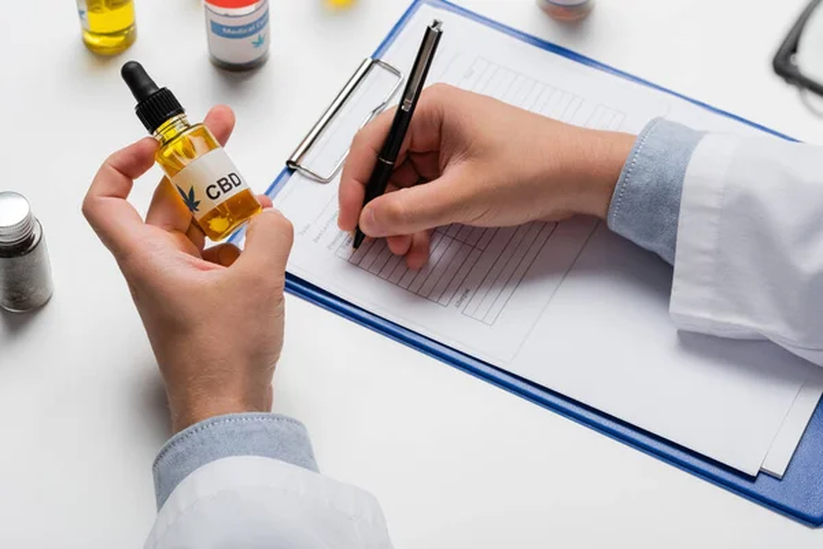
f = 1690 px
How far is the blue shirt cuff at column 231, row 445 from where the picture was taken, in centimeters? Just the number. 87.5
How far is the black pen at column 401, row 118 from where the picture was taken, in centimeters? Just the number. 98.1
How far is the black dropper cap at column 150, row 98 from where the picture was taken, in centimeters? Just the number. 91.4
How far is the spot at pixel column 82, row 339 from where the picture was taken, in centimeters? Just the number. 96.2
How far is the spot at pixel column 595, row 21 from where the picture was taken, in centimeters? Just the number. 112.4
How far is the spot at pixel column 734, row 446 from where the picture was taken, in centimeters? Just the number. 94.3
